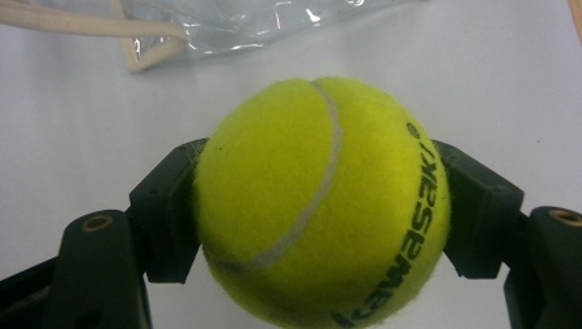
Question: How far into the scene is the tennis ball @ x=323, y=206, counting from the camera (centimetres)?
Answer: 6.1 centimetres

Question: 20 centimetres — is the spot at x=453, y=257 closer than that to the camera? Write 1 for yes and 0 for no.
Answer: 1

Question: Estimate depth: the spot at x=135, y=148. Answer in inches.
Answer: 9.5 inches

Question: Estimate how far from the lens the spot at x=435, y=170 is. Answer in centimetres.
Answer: 7.2 centimetres

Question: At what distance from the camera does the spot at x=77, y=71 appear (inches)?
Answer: 9.6 inches

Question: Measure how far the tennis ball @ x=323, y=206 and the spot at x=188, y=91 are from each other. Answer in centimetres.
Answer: 21.1 centimetres

